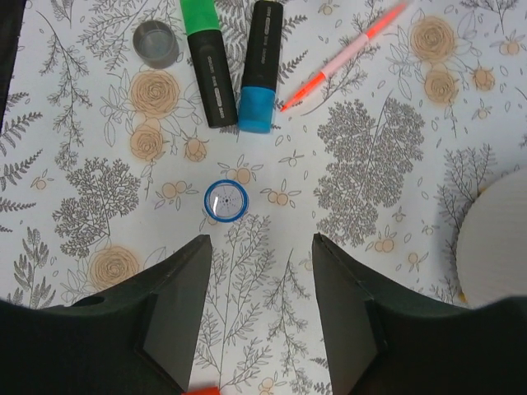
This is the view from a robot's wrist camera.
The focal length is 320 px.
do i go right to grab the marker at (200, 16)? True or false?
False.

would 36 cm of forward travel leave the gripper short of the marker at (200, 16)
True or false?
False.

